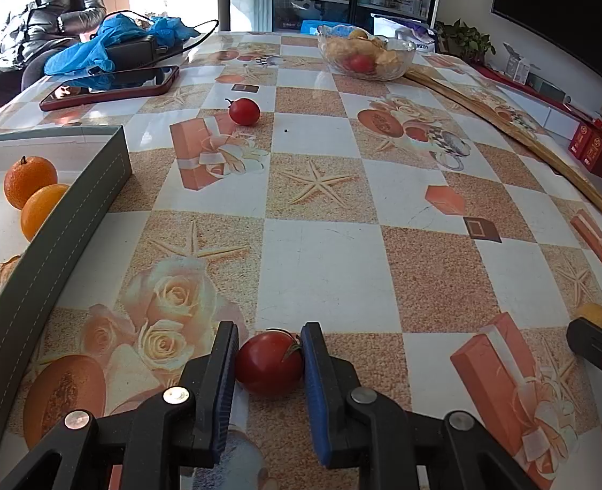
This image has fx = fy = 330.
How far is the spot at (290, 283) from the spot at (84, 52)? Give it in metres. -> 0.425 metres
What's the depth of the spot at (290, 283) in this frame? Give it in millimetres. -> 148 millimetres
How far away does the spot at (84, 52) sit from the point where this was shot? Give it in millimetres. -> 313 millimetres
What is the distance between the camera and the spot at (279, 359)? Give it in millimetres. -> 103 millimetres
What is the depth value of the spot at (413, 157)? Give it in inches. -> 9.3 inches
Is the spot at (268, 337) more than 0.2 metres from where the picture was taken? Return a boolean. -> false
